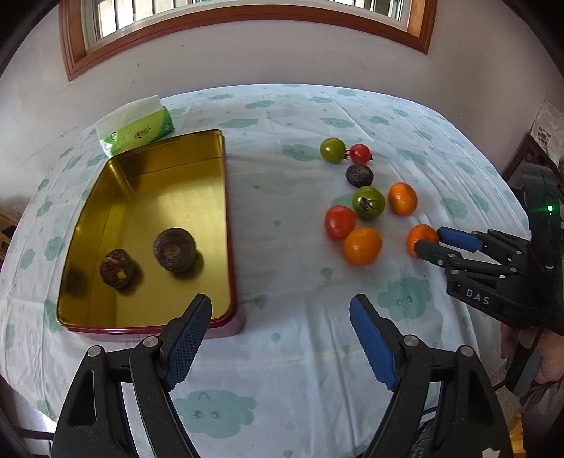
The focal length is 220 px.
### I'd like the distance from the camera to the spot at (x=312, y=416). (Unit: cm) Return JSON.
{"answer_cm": 12.5}

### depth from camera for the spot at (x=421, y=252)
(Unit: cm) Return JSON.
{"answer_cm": 18.0}

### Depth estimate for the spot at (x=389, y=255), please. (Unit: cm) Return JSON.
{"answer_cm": 20.8}

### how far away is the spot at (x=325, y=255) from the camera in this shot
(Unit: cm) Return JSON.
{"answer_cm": 20.5}

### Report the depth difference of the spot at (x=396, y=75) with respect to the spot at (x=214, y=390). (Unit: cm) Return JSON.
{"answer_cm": 50.1}

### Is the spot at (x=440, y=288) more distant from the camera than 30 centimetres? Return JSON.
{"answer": false}

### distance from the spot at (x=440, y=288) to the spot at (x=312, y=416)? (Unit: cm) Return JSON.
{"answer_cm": 18.2}

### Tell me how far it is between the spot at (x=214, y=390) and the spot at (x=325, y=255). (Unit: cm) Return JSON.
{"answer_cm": 15.6}

